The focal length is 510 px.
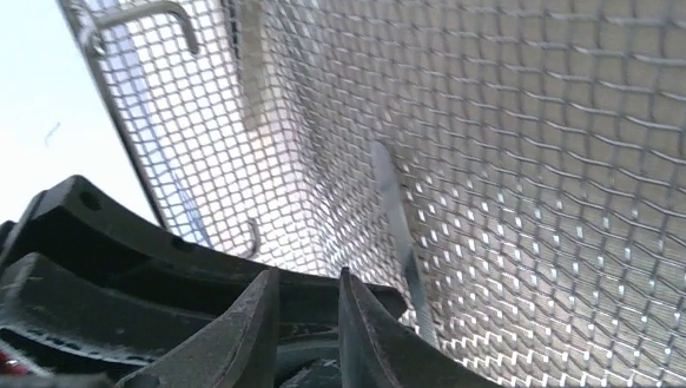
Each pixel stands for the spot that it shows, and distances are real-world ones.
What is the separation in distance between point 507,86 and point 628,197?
0.107ft

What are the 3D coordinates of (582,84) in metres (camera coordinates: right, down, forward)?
(0.043, -0.020, 0.095)

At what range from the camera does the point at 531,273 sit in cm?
13.0

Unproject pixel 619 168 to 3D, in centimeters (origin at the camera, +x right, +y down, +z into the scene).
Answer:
(5.0, -0.5, 9.6)

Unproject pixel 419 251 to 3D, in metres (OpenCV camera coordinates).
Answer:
(0.026, 0.020, 0.176)

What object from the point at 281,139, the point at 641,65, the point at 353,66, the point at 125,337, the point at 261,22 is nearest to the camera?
the point at 641,65

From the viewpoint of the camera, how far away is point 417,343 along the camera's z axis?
0.09m

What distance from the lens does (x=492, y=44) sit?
0.11 metres

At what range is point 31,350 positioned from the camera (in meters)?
0.13

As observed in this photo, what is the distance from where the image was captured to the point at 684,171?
0.09 meters

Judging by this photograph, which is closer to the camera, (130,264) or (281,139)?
(130,264)

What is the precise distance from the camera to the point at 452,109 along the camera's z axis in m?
0.13

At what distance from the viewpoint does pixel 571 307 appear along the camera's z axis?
12.4 centimetres

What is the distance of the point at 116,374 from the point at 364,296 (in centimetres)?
7.6

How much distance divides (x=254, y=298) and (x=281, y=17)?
0.12 m

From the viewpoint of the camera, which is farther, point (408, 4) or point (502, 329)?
point (502, 329)

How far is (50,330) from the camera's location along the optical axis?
12.2 cm

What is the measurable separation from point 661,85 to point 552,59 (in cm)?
2.0

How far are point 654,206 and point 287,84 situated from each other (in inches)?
5.93

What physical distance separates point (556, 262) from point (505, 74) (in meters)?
0.04

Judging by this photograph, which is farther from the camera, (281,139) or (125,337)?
(281,139)

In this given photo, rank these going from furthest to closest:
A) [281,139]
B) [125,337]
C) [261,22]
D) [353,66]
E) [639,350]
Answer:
1. [281,139]
2. [261,22]
3. [353,66]
4. [125,337]
5. [639,350]

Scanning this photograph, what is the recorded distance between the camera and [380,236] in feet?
0.65
